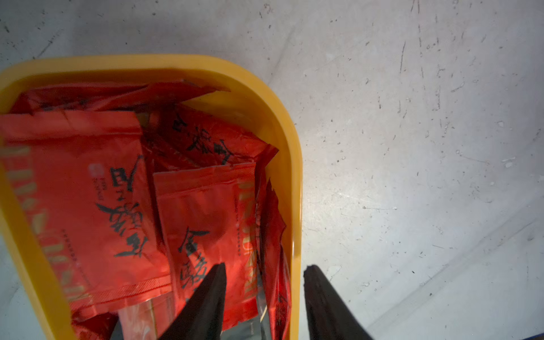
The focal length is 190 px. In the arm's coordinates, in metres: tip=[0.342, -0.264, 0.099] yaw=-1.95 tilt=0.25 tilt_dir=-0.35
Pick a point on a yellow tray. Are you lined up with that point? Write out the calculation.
Yellow tray: pixel (295, 176)
Where the gripper would land: (267, 235)
Gap right in the picture ≈ 0.014 m
Gap up in the picture ≈ 0.045 m
Picture right, in the arm's axes = (cos(yaw), sin(yaw)) = (cos(-1.95), sin(-1.95)) = (-0.370, -0.929)
Picture up, in the arm's axes = (-sin(yaw), cos(yaw)) = (0.929, -0.370)
Move = gap right × picture right + gap up × picture up = 0.014 × (-0.370, -0.929) + 0.045 × (0.929, -0.370) = (0.037, -0.030) m
New position = tip + move = (0.342, -0.264) + (0.037, -0.030) = (0.379, -0.294) m
Length of the move = √(0.037² + (-0.030)²) = 0.048 m
Lined up (within 0.02 m)? 0.048 ≥ 0.02, so no
